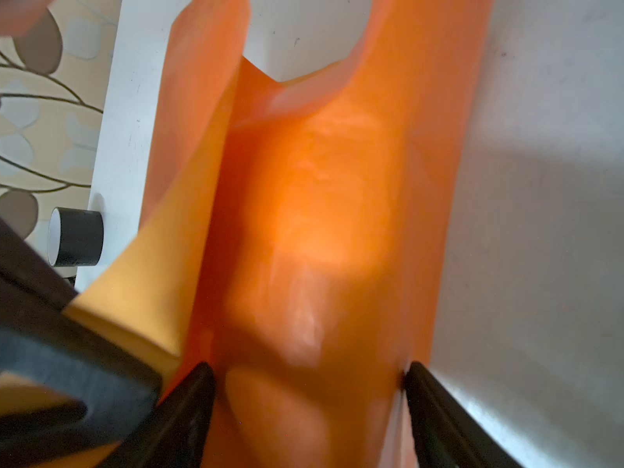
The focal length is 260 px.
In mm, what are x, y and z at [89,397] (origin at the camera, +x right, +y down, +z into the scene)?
(-54, 37, 63)

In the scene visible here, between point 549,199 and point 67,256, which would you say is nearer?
point 549,199

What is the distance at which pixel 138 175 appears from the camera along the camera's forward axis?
33.4 centimetres

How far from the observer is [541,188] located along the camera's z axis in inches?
4.02

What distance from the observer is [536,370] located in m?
0.102

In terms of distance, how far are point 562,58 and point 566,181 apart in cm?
4.4

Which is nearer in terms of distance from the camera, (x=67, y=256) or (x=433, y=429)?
(x=433, y=429)

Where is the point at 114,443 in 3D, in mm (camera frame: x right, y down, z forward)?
(-53, 52, 70)

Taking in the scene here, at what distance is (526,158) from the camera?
0.105 meters

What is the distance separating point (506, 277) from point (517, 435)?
0.056 metres

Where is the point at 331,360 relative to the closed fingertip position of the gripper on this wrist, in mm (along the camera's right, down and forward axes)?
(7, -17, -24)

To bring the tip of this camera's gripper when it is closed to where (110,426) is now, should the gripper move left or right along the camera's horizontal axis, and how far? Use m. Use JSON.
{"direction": "left", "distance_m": 0.051}

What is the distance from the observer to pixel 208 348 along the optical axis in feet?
0.294

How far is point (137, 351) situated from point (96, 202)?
1.631 ft

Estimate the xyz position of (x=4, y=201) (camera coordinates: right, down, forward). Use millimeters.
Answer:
(-535, -53, 443)

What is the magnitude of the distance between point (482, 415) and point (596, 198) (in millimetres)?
88

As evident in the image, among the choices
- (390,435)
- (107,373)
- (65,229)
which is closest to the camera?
(107,373)

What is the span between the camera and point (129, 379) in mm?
65

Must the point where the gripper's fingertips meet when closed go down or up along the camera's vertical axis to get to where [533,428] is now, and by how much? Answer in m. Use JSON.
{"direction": "down", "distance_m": 0.019}

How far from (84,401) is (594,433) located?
0.157 meters

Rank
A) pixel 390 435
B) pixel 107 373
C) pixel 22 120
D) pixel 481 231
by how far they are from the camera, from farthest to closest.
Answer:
pixel 22 120 → pixel 481 231 → pixel 390 435 → pixel 107 373

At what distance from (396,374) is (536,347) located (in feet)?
0.198

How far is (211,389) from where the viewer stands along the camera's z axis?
9.3cm

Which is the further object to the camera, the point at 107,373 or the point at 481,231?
the point at 481,231

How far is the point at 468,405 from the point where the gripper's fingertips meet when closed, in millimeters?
72

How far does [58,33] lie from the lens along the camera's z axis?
43.3cm

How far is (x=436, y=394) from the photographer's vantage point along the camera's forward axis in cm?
7.9
